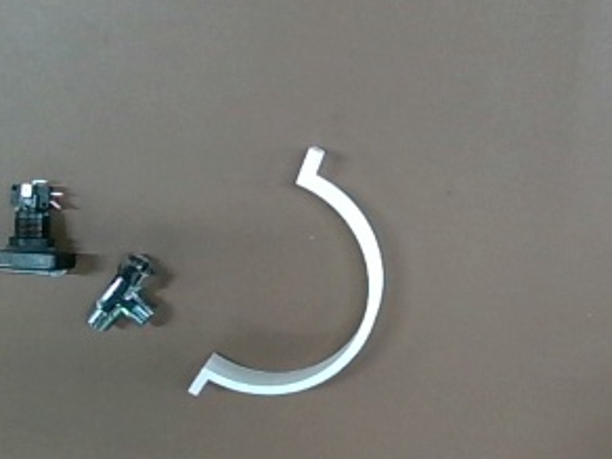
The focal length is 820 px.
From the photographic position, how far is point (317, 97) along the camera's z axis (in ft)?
1.807

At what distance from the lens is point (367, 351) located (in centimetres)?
57.4

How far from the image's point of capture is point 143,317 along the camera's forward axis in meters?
0.587

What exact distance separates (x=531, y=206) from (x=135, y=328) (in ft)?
0.965

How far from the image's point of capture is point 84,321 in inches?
23.92

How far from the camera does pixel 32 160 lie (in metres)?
0.594

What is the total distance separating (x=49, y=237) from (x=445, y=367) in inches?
11.50

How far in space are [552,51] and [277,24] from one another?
18.2 cm

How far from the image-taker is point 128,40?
22.33 inches

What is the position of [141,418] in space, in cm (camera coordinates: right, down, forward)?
(-11.9, 13.9, 61.3)

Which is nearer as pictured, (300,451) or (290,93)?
(290,93)

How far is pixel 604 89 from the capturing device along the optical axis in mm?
516

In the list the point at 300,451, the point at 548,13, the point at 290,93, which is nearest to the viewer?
the point at 548,13

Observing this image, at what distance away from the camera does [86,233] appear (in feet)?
1.955

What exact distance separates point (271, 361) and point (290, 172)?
0.136m

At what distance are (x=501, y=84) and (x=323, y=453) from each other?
0.292 meters

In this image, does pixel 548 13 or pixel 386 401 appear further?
pixel 386 401

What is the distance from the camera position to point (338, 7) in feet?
1.766

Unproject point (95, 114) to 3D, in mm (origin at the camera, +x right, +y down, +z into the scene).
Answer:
(-142, -79, 580)

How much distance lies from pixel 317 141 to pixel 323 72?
4.6cm

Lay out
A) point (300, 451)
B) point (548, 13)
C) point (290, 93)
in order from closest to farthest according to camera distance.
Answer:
1. point (548, 13)
2. point (290, 93)
3. point (300, 451)

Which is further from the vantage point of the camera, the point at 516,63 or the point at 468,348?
the point at 468,348

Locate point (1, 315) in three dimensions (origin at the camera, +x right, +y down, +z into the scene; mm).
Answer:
(-219, 63, 618)
